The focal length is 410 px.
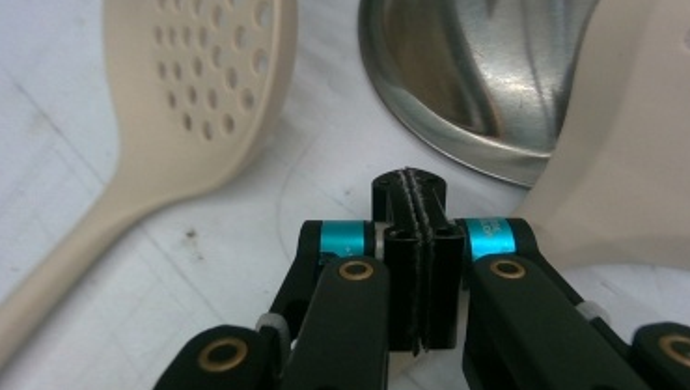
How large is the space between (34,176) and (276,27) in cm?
15.7

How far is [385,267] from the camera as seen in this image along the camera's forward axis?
70 mm

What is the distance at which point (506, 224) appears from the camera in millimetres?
80

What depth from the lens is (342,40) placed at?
14.3cm

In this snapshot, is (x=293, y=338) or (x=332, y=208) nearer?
(x=293, y=338)

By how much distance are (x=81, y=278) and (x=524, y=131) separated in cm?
15.9

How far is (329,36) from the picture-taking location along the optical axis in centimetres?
14.6

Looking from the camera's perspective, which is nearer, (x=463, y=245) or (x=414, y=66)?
(x=463, y=245)

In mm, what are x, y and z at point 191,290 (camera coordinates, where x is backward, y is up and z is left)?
(-131, -30, 49)

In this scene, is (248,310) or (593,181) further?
(248,310)

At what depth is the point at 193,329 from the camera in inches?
4.95

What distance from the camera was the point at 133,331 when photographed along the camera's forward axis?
0.14 meters

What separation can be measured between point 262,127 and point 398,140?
0.04 m

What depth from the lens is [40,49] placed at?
0.23 metres

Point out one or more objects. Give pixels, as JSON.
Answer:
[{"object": "slotted turner", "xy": [657, 153]}]

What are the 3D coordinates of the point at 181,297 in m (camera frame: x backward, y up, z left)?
(-0.132, -0.033, 0.052)

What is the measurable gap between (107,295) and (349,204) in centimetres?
9.4

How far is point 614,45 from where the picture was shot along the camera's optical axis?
79mm
